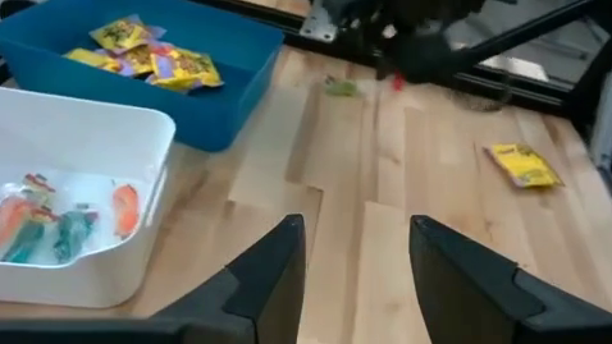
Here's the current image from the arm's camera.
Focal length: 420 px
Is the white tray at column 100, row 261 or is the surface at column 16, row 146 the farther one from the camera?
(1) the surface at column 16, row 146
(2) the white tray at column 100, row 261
(1) the surface at column 16, row 146
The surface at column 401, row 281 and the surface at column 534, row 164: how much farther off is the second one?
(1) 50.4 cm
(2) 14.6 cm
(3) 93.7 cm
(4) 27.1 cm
(2) 14.6 cm
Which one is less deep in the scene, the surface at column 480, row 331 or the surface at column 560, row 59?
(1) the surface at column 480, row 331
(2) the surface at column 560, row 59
(1) the surface at column 480, row 331
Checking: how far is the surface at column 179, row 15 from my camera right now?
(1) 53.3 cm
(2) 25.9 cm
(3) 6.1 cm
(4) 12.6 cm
(1) 53.3 cm
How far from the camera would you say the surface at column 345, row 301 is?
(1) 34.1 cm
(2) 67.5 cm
(1) 34.1 cm
